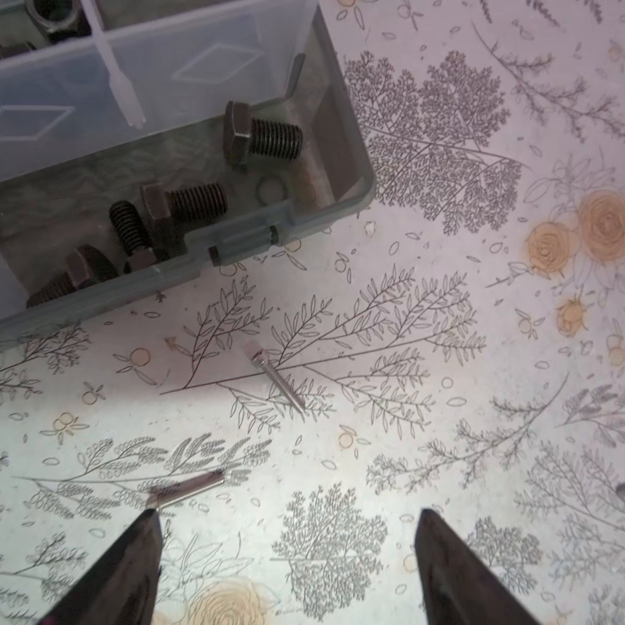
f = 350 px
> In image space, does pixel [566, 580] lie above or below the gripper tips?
below
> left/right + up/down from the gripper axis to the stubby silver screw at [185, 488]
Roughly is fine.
50 mm left, then 50 mm down
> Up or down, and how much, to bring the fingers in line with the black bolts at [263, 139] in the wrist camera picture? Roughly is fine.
86 mm up
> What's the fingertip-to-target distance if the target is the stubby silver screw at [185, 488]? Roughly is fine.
87 mm
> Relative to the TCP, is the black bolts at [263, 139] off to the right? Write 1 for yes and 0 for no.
0
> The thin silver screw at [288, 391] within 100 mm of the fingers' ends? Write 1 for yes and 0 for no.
1
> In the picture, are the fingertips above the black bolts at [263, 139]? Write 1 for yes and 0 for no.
0
